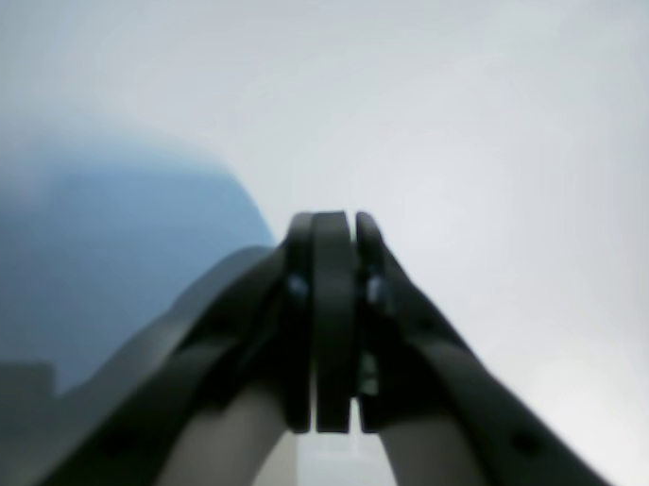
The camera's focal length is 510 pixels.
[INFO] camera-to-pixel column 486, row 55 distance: 145 mm
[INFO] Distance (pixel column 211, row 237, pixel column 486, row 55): 90 mm
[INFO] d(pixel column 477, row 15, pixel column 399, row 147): 44 mm
